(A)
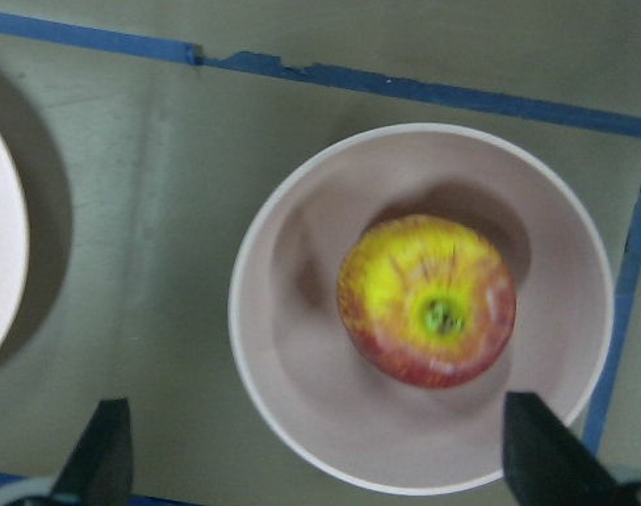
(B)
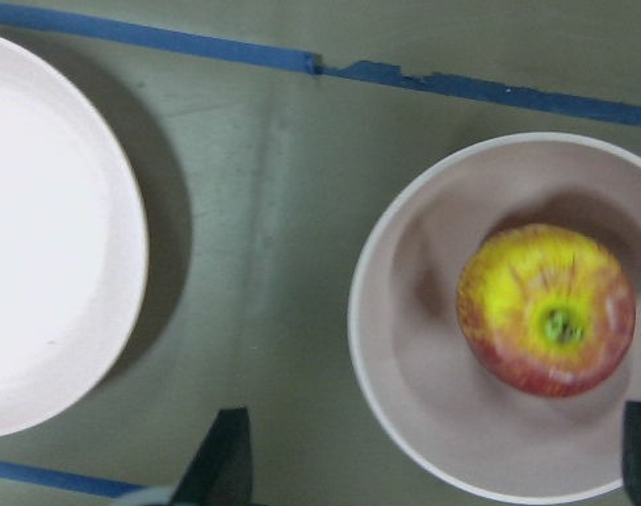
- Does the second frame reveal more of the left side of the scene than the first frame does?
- yes
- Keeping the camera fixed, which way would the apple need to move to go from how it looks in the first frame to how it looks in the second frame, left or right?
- right
